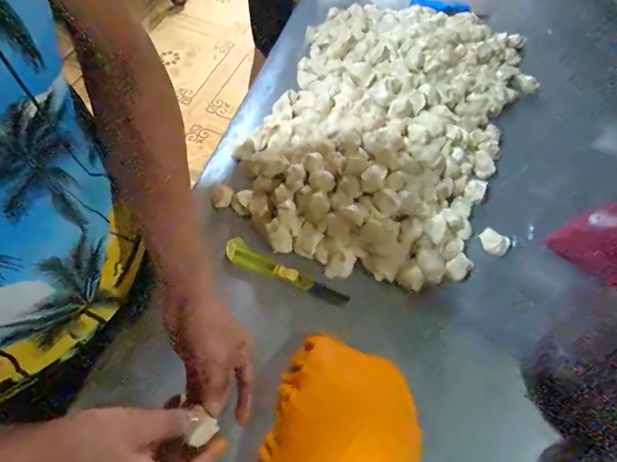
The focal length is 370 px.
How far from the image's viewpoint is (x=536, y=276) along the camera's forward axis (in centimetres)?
52.0

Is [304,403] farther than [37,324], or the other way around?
[304,403]

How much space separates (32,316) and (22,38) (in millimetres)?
231

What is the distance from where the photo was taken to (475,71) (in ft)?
2.292

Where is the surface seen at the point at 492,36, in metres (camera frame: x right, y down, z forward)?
(0.369, -0.392, 0.745)

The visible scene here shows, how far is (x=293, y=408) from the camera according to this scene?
43.8cm

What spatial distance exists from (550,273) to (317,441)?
1.261ft

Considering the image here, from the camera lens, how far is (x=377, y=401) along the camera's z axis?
44.2cm

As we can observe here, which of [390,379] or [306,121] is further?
[306,121]

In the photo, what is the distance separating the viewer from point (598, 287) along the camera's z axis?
484 millimetres

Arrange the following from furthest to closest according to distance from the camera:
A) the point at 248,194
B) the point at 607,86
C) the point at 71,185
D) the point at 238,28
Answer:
the point at 238,28
the point at 607,86
the point at 248,194
the point at 71,185

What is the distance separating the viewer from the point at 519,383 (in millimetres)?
481

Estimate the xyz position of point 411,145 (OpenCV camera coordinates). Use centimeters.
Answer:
(15.7, -13.0, 56.5)

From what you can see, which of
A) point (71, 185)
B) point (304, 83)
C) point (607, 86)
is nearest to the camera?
point (71, 185)

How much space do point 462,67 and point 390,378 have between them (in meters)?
0.573

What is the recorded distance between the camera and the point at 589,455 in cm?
42.3

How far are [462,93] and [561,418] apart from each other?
1.699ft

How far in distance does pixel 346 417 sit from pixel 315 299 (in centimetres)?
15.0

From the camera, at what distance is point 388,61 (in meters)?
0.674

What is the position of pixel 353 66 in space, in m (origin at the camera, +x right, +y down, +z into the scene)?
(0.077, -0.281, 0.634)

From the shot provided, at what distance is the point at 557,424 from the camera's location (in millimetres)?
449

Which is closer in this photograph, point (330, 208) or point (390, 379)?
point (390, 379)

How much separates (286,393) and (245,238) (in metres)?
0.220
